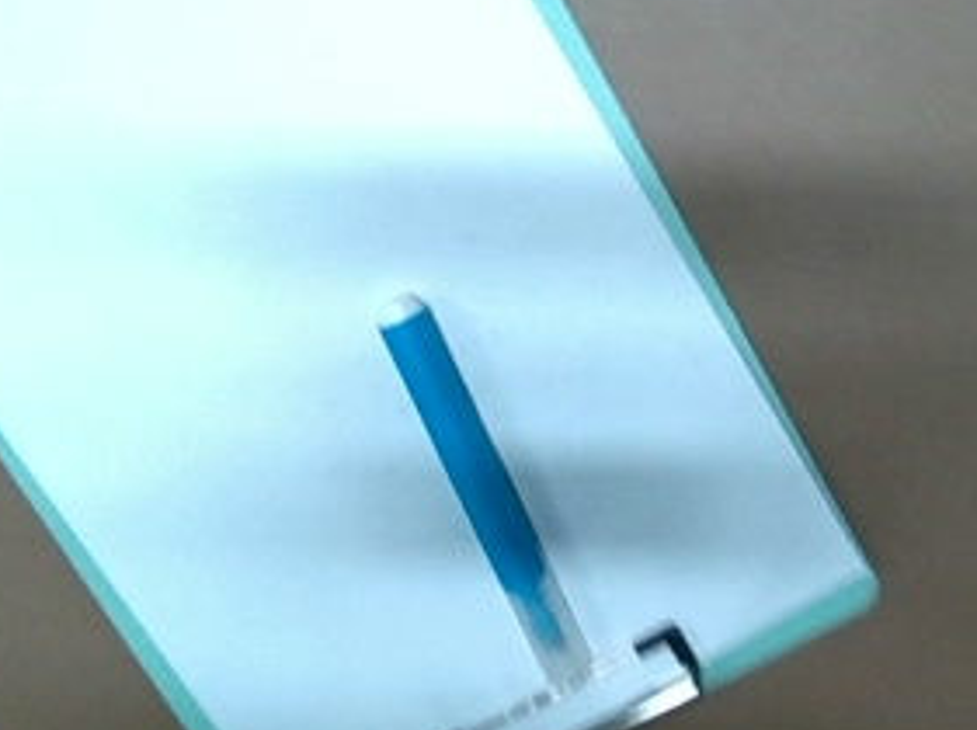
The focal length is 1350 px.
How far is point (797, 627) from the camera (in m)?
0.437
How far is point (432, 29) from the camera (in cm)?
39.3
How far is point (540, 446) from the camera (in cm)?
42.2
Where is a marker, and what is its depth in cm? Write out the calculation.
Position in the image: (474, 467)
Edge pixels: (397, 306), (576, 679)
Apparent size = sqrt((576 - 397)^2 + (679 - 306)^2) = 414 px
Real size ≈ 13.5 cm
Distance from the camera = focal length * real size / apparent size = 1350 * 13.5 / 414 = 44.0 cm
